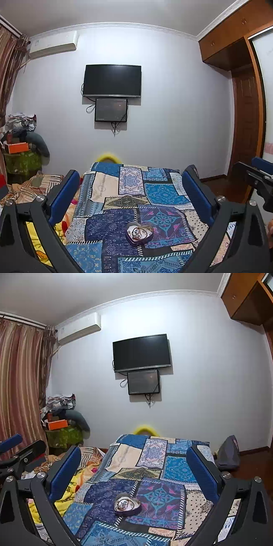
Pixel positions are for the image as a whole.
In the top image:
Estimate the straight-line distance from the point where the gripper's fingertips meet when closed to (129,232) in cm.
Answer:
37.7

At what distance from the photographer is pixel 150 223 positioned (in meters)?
0.424

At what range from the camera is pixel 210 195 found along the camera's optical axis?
0.264 ft

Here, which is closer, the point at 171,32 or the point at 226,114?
the point at 171,32

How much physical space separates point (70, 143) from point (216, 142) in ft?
7.482

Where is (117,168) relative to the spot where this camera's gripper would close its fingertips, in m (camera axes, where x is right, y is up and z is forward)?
(-0.140, -0.216, 0.860)

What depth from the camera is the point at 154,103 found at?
1676 mm

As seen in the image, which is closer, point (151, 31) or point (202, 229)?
point (202, 229)

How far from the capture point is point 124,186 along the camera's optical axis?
819mm

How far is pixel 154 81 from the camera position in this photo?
64.61 inches

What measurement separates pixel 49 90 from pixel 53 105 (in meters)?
0.240

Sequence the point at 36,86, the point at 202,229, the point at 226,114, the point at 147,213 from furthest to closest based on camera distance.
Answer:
the point at 226,114, the point at 36,86, the point at 147,213, the point at 202,229

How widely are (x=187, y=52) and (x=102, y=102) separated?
1.585 m

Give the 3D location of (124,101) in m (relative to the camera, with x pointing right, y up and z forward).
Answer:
(-0.141, 0.427, 1.542)

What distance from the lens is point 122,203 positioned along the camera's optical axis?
57.7 cm

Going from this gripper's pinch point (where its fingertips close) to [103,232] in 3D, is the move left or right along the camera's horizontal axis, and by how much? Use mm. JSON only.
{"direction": "left", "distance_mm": 108}

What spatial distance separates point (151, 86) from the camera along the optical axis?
1643 mm

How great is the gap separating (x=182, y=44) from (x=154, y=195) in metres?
2.181

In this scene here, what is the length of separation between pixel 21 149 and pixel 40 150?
326 millimetres

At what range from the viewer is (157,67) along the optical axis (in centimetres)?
162.5

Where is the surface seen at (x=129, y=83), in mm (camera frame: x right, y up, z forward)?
(-82, 668, 1530)

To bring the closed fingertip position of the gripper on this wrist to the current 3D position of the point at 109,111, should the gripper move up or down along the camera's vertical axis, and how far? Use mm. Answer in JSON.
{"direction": "up", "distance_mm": 342}

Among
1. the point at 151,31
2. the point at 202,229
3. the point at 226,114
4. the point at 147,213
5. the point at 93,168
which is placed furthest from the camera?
the point at 226,114

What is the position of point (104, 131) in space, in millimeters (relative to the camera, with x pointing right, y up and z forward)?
(-414, 64, 1626)

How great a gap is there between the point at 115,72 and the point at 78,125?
2.777 feet

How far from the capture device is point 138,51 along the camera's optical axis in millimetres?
1558

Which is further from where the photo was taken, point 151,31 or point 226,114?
point 226,114
